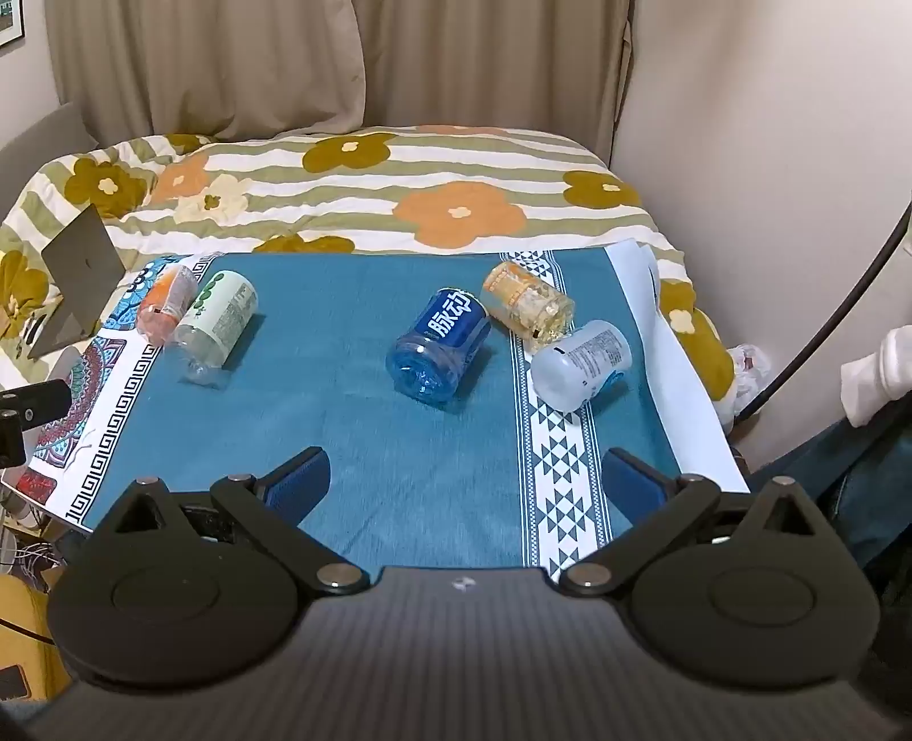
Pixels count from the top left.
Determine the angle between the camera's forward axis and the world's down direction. 39°
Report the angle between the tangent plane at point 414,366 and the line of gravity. 8°
